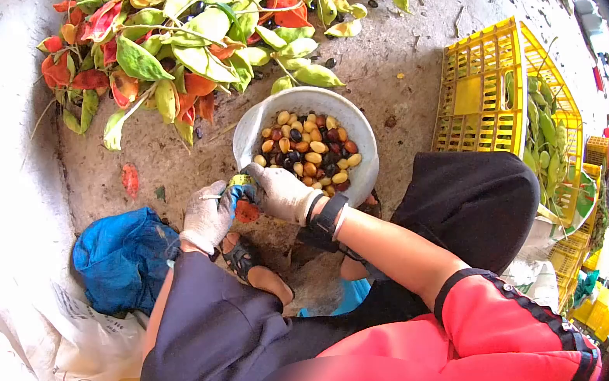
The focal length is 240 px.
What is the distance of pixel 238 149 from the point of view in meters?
0.437

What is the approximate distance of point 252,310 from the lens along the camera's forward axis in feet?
0.838

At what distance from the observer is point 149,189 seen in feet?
1.616

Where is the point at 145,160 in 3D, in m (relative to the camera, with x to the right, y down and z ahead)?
(-0.379, -0.073, 0.475)

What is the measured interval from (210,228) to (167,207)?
283 millimetres

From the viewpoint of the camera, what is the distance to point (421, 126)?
1.874ft

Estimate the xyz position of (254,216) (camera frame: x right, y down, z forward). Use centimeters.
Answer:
(-9.3, 4.9, 44.0)

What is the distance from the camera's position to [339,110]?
0.480 metres

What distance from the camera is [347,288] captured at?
0.589 metres

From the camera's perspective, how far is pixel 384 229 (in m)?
0.314

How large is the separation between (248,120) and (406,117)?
40.2 centimetres

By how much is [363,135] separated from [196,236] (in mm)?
367

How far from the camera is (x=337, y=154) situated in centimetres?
51.1

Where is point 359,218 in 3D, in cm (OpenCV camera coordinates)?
(7.6, 3.9, 32.3)

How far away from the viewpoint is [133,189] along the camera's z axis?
1.586 feet

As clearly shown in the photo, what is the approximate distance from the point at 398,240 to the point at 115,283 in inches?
24.94
